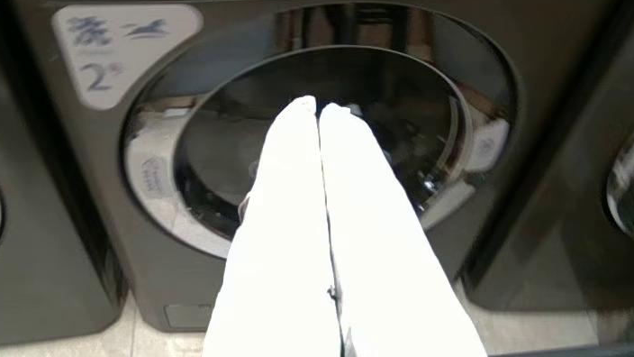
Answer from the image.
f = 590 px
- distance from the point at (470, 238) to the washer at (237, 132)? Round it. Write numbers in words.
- fifty-two centimetres
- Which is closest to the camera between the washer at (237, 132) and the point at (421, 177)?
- the washer at (237, 132)
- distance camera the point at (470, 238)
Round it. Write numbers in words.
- one hundred nine centimetres
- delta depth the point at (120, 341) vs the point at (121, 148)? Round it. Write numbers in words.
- forty-five centimetres
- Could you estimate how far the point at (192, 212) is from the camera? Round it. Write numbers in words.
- eighty-six centimetres
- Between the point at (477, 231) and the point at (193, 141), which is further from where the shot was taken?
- the point at (477, 231)
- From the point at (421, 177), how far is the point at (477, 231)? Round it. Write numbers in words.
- twenty-three centimetres
